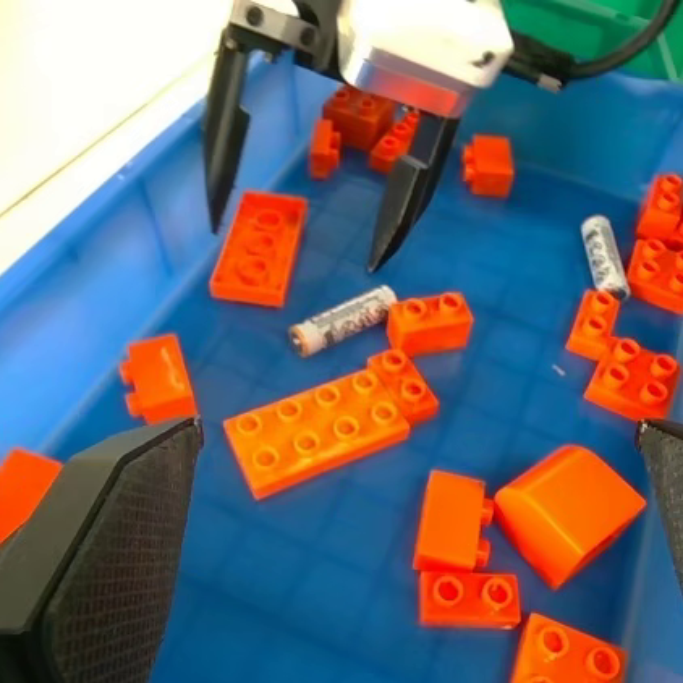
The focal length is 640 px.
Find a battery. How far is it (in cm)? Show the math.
Location: (364, 311)
Endpoints: (294, 344), (395, 297)
Apparent size = √((395 − 294)² + (344 − 297)²) = 111 px
Real size ≈ 4.6 cm
Depth = focal length × real size ÷ apparent size = 640 × 4.6 ÷ 111 = 26.5 cm
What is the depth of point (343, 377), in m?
0.235
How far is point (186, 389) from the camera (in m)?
0.226
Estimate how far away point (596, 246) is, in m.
0.282
